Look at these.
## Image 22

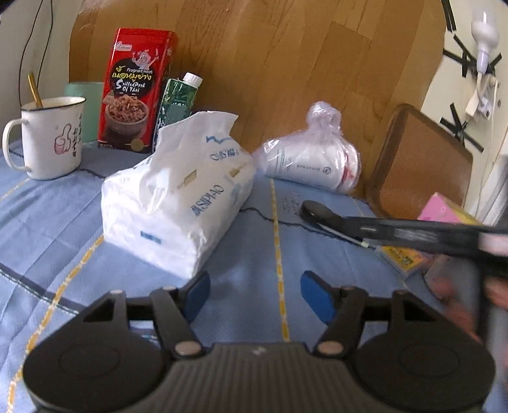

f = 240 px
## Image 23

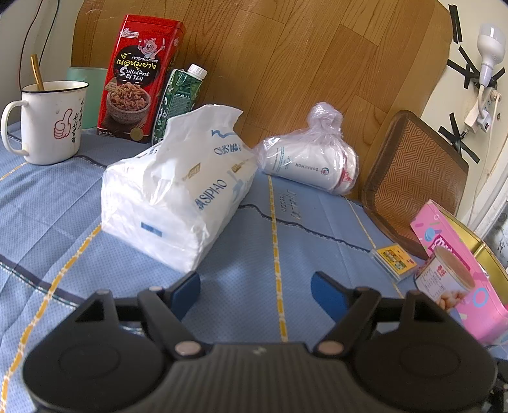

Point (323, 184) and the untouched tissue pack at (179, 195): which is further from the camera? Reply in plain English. Ranking point (323, 184) and the untouched tissue pack at (179, 195) by depth, the farther comes out as point (323, 184).
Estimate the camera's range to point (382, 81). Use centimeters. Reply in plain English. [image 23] The distance from the camera to point (382, 81) is 39.7 cm.
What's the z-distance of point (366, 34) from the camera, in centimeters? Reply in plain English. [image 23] Point (366, 34) appears at a camera distance of 34.2 cm.
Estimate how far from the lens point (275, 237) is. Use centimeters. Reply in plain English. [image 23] The distance from the camera to point (275, 237) comes out to 24.1 cm.
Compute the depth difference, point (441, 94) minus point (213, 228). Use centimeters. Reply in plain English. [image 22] The depth gap between point (213, 228) and the farther point (441, 94) is 23.2 cm.
